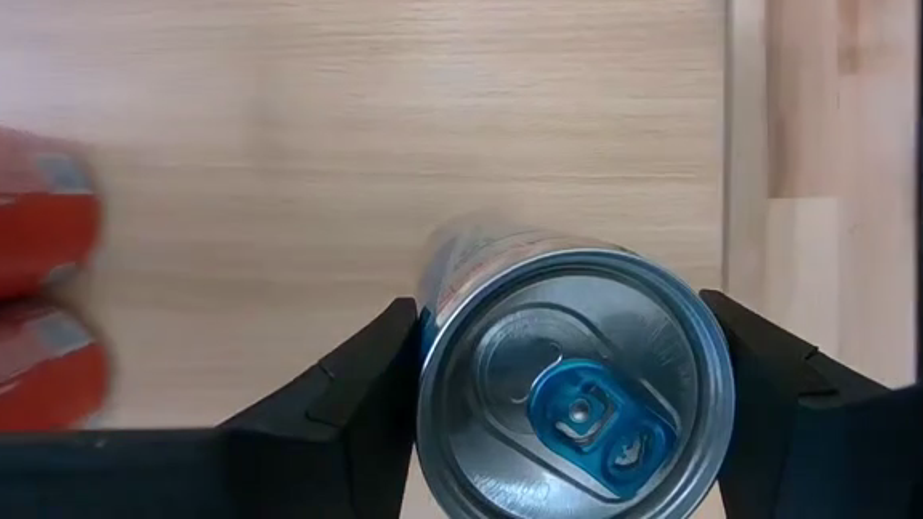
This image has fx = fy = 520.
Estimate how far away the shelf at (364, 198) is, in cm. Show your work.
True size ≈ 26.8 cm
Edges: (107, 196), (719, 202)
Size in pixels = sqrt((719 - 107)^2 + (202 - 196)^2) = 612 px
Depth = focal length * true size / size in pixels = 520 * 26.8 / 612 = 22.8 cm
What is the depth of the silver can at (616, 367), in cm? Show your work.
True size ≈ 4.7 cm
Edges: (423, 367), (729, 367)
Size in pixels = 729 - 423 = 306 px
Depth = focal length * true size / size in pixels = 520 * 4.7 / 306 = 8.0 cm
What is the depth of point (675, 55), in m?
0.234
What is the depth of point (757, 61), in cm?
27.9
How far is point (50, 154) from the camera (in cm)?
19.7
